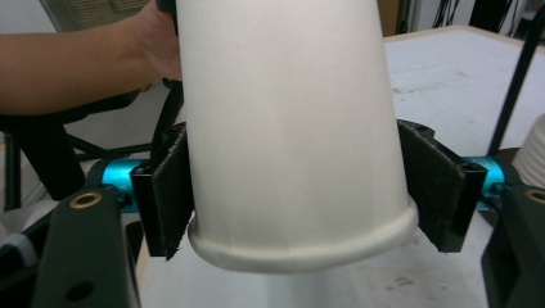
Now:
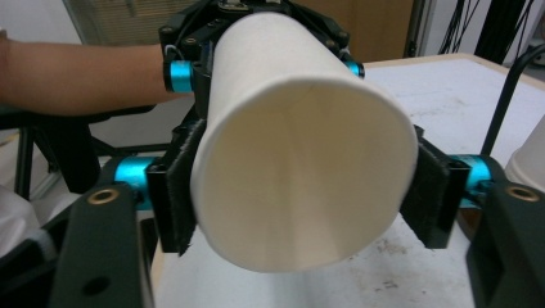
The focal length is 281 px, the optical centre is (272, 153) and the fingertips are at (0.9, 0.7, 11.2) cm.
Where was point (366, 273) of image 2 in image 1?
[375, 270]
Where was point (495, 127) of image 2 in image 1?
[510, 101]
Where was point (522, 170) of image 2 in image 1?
out of view
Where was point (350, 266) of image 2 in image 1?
[356, 262]
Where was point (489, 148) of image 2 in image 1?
[504, 123]
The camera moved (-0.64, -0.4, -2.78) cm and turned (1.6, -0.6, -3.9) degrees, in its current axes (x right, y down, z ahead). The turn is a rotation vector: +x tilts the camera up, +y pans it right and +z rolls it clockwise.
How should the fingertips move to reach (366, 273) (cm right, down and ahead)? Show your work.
Match in image 1: (375, 270)
Lens distortion: small
Without the rotation = (375, 270) rotated by (-1.6, 0.6, 3.9) degrees = (371, 287)
Parallax in y = 287 − 273 = 14 px
Pixels from centre = 287 − 153 = 134 px
Depth = (focal length × move down − pixels from centre × move ahead) / parallax = (281 × (-0.4) − 134 × (-2.78)) / 14 = (-112.4 − (-372.52)) / 14 = 260.12 / 14 = 18.6 cm
Right of the camera ≈ 6.3 cm
Down from the camera ≈ 8.1 cm
Offset = (right, down, depth) − fingertips = (6.3, 8.1, 18.6) − (0.9, 0.7, 11.2) = (5.4, 7.4, 7.4) cm
Is that point where the fingertips would close? no
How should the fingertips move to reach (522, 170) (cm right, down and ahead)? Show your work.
Match in image 1: out of view, so can't triangulate
Depth ≈ 18.8 cm
Right of the camera ≈ 17.0 cm
Down from the camera ≈ 1.1 cm
Offset = (right, down, depth) − fingertips = (17.0, 1.1, 18.8) − (0.9, 0.7, 11.2) = (16.1, 0.4, 7.6) cm
Is that point where the fingertips would close? no
